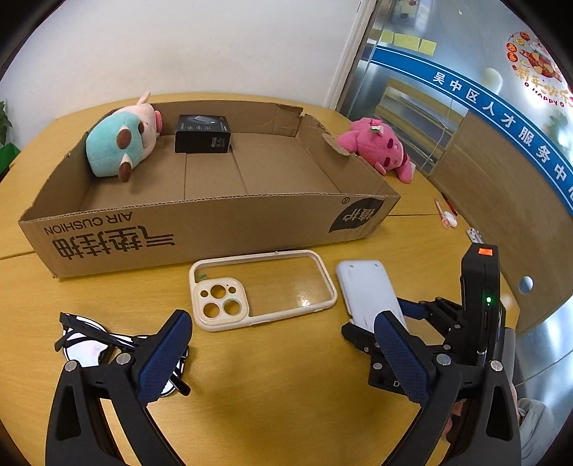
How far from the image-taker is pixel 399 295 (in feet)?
0.89

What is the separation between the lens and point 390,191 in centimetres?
27.1

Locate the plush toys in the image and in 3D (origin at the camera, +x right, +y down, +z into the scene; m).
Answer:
[120, 140], at (-0.211, -0.139, 0.203)

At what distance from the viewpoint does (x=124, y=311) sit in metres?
0.17

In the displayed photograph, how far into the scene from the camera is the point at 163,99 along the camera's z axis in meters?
0.60

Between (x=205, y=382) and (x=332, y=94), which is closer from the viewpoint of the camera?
(x=205, y=382)

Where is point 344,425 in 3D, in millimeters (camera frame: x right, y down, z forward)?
(58, 166, 151)

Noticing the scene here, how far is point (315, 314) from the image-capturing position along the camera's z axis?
22.5 centimetres

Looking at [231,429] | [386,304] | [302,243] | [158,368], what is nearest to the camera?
[158,368]

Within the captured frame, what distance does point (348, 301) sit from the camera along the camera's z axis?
0.721ft

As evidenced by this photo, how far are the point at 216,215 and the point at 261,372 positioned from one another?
0.14 m

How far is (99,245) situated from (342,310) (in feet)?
0.84

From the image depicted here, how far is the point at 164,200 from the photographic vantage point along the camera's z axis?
0.28m

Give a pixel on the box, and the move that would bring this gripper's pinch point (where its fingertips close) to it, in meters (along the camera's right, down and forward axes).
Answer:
(201, 229), offset (-0.072, -0.051, 0.055)

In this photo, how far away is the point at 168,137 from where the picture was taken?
388 mm

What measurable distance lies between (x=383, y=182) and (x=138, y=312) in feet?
1.12

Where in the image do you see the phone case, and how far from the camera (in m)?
(261, 286), 0.233 m

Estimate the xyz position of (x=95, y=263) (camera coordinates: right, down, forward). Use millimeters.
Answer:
(-187, 16, 160)

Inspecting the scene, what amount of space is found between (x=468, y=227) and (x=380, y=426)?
0.66 meters

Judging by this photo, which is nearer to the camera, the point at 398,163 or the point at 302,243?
the point at 302,243
